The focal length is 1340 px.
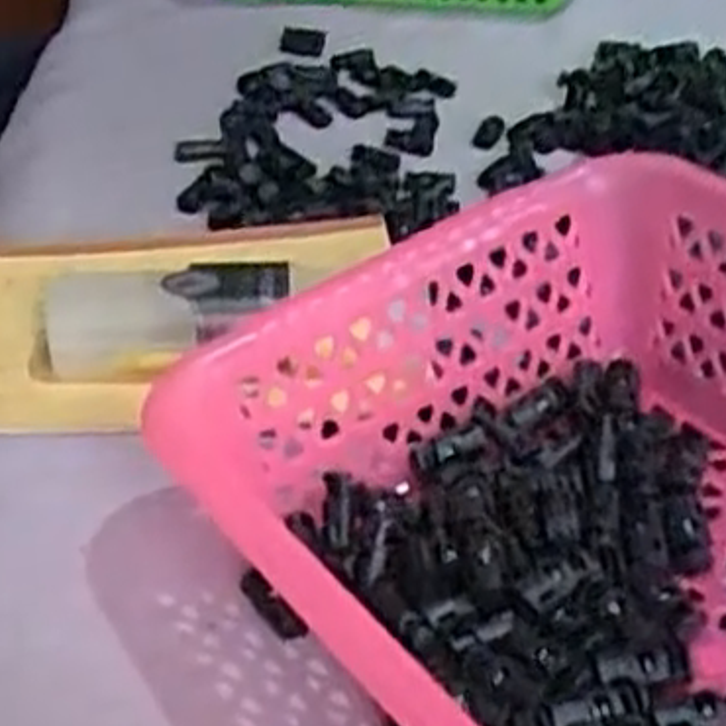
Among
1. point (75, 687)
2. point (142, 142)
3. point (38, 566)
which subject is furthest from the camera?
point (142, 142)

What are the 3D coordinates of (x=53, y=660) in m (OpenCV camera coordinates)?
(-0.097, 0.093, 0.416)

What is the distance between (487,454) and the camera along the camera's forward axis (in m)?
0.47

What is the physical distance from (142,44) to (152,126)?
3.13 inches

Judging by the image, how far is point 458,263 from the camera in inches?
18.49

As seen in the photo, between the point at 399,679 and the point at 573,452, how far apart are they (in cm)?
16.7

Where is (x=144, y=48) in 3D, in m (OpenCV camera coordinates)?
(-0.138, -0.198, 0.837)

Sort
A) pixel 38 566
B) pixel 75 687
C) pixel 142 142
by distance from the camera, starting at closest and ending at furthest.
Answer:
pixel 75 687 < pixel 38 566 < pixel 142 142

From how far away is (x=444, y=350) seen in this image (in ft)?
1.57

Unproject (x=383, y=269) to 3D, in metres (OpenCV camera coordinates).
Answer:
(0.007, -0.032, 0.457)

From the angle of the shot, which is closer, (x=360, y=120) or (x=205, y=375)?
(x=205, y=375)

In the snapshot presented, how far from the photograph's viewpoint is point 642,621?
402mm

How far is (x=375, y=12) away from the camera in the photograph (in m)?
0.90

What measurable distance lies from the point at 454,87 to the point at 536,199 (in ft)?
1.12

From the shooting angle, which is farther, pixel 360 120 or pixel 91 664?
pixel 360 120

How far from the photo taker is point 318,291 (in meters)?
0.45

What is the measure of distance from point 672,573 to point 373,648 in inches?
5.41

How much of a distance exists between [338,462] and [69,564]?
98 mm

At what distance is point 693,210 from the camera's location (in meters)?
0.47

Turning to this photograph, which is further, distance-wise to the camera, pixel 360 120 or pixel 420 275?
pixel 360 120

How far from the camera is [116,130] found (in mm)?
794

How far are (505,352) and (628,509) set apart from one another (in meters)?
0.08

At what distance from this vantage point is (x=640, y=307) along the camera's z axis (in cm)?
50.1
